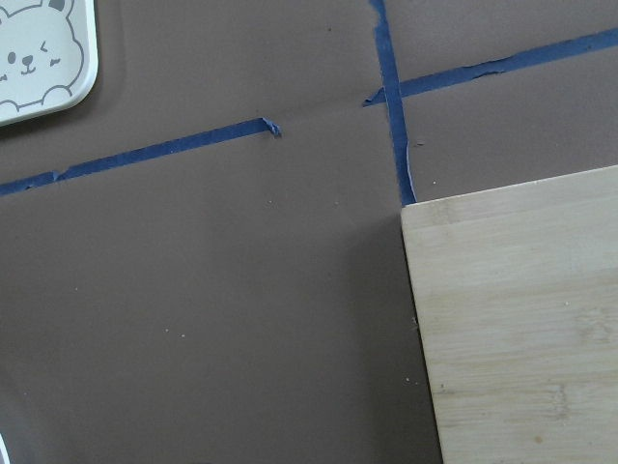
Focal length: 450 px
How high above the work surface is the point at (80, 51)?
Roughly 0.0 centimetres
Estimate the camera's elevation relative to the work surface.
Roughly 28.8 centimetres
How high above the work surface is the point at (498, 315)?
Roughly 1.8 centimetres
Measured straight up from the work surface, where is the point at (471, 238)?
Roughly 1.7 centimetres
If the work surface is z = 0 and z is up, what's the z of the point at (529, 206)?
Roughly 1.6 centimetres
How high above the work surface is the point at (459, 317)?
Roughly 1.8 centimetres
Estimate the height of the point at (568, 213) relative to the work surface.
Roughly 1.6 centimetres
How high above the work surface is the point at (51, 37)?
Roughly 0.0 centimetres
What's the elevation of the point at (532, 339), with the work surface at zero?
Roughly 1.8 centimetres
